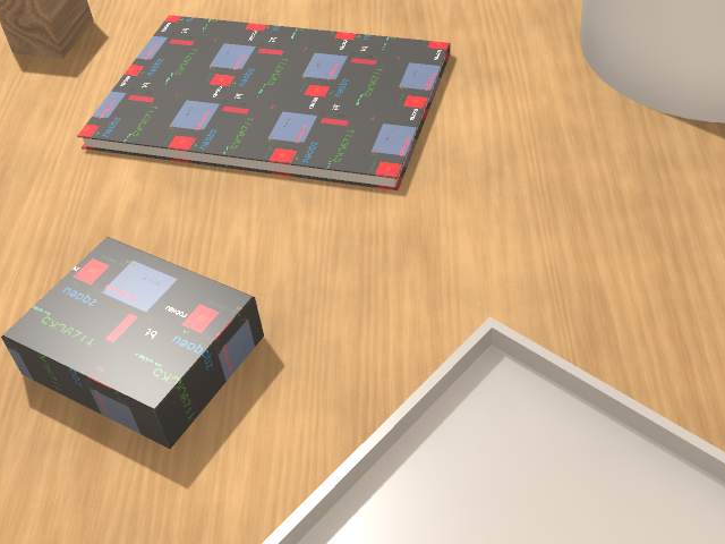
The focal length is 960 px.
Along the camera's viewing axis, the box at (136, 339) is 16.6 inches out.
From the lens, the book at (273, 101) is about 22.3 inches away.
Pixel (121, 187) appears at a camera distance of 21.1 inches.
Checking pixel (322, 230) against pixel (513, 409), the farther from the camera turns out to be pixel (322, 230).
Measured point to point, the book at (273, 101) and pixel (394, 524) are 11.1 inches apart.
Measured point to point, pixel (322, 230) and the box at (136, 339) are 4.8 inches apart.
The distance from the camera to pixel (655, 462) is 15.2 inches.
